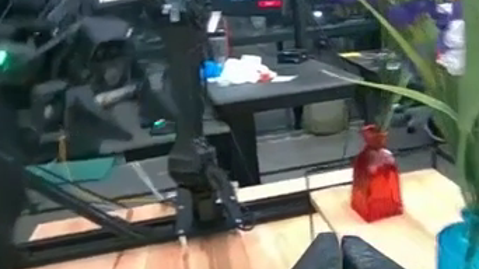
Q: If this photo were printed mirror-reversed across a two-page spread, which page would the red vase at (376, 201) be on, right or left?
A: left
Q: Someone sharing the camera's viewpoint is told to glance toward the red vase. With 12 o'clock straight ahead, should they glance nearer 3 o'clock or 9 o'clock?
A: 3 o'clock
